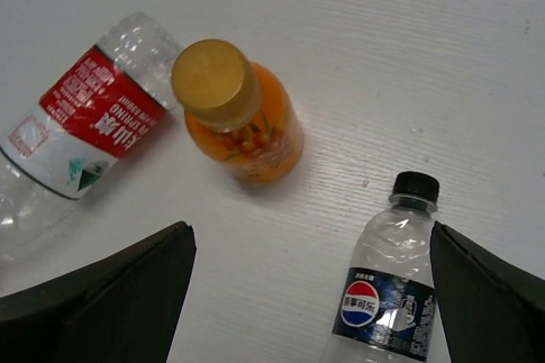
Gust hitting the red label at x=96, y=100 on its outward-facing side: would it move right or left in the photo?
Right.
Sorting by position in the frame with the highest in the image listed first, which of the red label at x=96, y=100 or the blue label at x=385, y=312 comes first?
The red label.
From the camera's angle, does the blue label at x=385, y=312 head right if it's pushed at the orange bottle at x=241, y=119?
No.
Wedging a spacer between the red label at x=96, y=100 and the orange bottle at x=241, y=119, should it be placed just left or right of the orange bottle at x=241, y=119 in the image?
Left.
